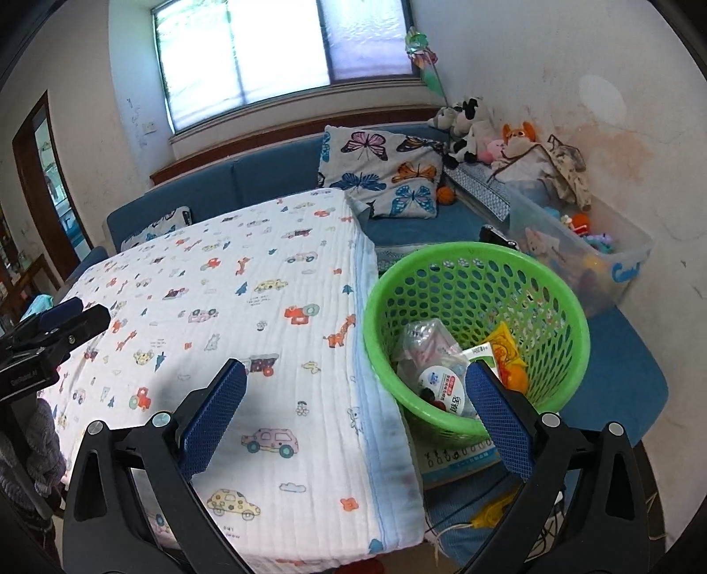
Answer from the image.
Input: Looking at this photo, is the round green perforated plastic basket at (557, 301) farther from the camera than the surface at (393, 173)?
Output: no
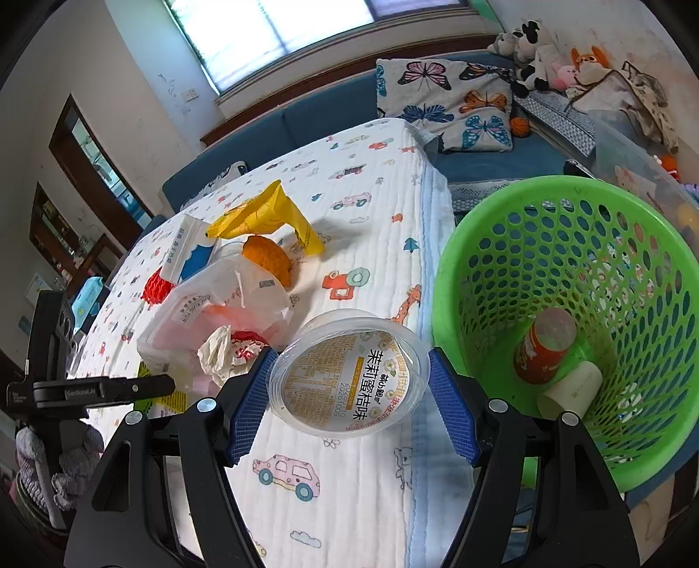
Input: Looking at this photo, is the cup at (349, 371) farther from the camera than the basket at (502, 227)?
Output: no
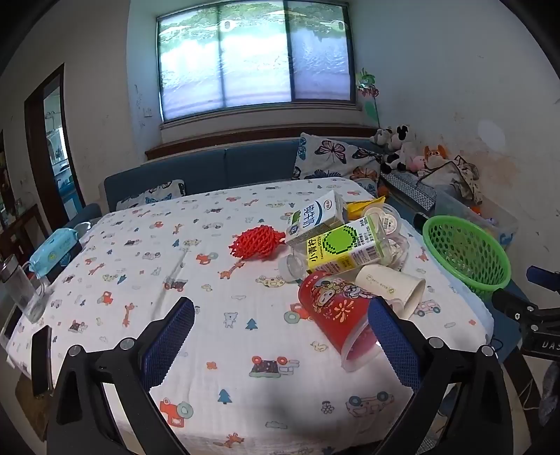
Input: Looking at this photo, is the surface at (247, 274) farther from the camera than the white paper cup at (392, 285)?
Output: yes
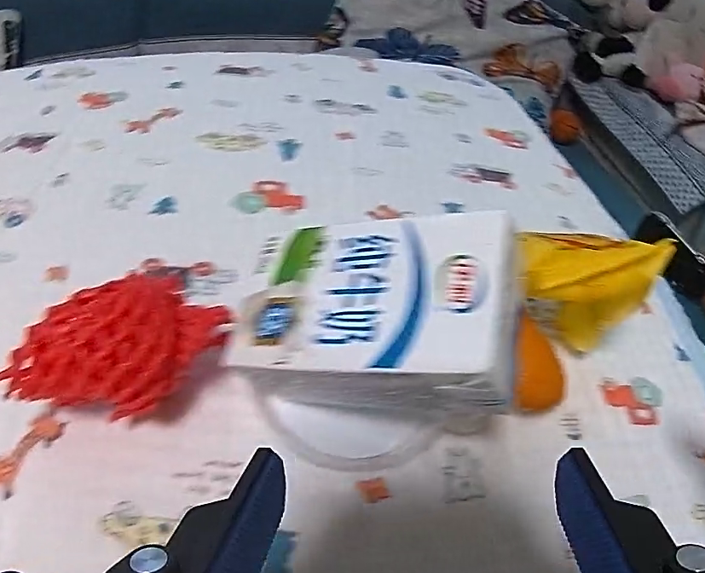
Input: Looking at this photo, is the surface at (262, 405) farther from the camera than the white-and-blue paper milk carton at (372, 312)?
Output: yes
